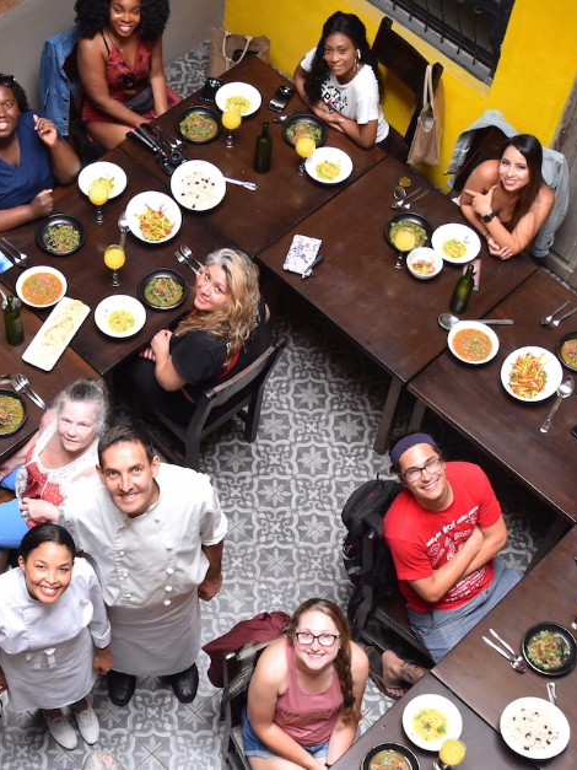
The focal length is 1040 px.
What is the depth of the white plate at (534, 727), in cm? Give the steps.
Edges: (499, 727), (570, 727)
Actual size ≈ 27.2 cm
Size in pixels = 570 − 499 = 71 px
Depth = focal length × actual size / size in pixels = 1040 × 27.2 / 71 = 398.4 cm
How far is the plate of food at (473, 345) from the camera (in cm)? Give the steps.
Edges: (447, 342), (499, 342)
Actual size ≈ 25.3 cm
Size in pixels = 499 − 447 = 52 px
Depth = focal length × actual size / size in pixels = 1040 × 25.3 / 52 = 506.0 cm
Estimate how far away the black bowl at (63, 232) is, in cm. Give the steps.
Edges: (35, 236), (85, 236)
Actual size ≈ 26.0 cm
Size in pixels = 85 − 35 = 50 px
Depth = focal length × actual size / size in pixels = 1040 × 26.0 / 50 = 540.8 cm
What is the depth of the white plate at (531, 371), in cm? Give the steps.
Edges: (500, 374), (563, 374)
Actual size ≈ 30.2 cm
Size in pixels = 563 − 500 = 63 px
Depth = focal length × actual size / size in pixels = 1040 × 30.2 / 63 = 498.5 cm
